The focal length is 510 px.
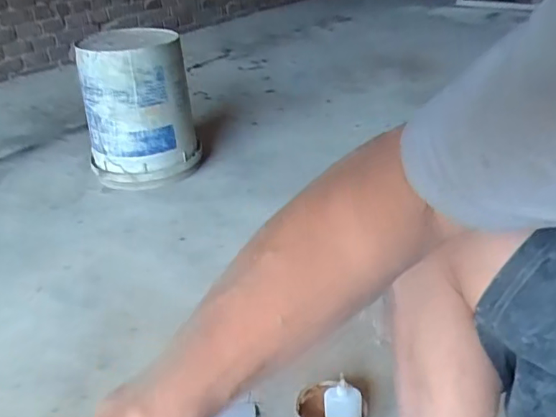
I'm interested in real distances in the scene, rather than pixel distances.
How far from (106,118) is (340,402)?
0.91m

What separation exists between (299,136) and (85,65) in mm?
668

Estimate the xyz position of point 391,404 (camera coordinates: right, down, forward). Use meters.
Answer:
(0.169, 0.293, 0.758)

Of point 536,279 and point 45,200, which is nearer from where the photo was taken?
point 536,279

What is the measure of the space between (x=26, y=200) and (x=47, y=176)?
147 millimetres

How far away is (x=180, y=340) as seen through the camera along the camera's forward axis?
28.3 cm

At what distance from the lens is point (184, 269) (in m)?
1.06

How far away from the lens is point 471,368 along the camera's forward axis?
0.44 metres

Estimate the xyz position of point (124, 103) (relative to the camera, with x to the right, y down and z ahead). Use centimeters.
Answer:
(-37.6, -25.8, 124.1)

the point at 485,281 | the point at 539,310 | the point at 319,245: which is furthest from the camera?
the point at 485,281

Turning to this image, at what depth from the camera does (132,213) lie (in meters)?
1.23

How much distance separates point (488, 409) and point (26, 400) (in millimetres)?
667

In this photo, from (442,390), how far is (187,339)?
0.28 meters

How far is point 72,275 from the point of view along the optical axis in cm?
105.0

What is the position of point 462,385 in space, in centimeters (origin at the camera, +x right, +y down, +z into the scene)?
(16.1, 15.4, 44.2)

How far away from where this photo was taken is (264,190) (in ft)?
4.30

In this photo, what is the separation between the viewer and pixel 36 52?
2.19 m

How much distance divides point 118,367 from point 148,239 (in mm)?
367

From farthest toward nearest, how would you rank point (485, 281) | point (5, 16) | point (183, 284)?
1. point (5, 16)
2. point (183, 284)
3. point (485, 281)

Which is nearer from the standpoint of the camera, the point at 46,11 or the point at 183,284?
the point at 183,284

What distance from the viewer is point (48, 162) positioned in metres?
1.52

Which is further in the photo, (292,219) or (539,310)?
(539,310)

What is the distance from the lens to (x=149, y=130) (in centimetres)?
127.9
